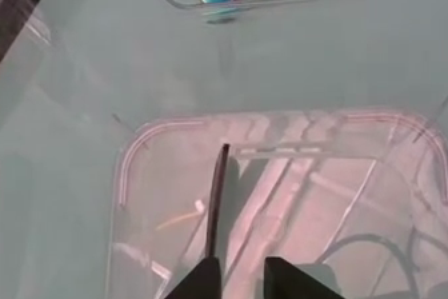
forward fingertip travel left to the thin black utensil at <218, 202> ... 8 centimetres
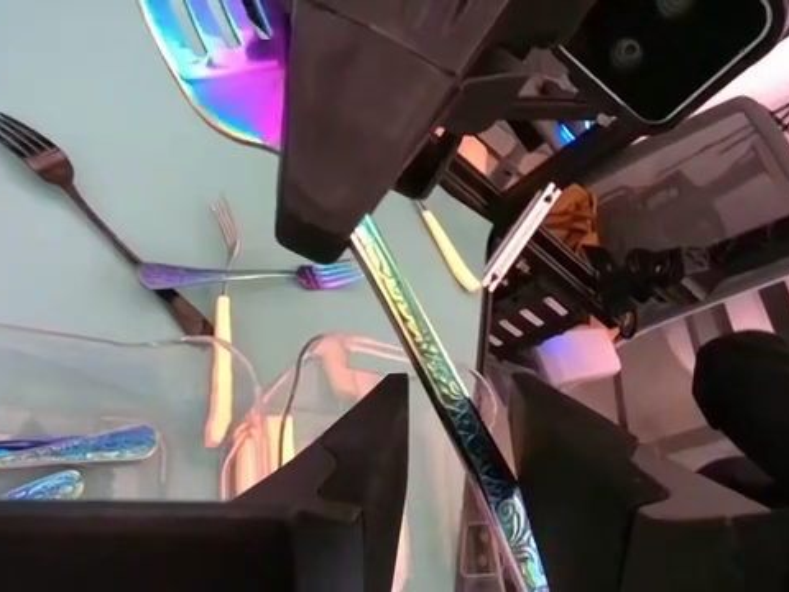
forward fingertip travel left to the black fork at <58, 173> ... 27 centimetres
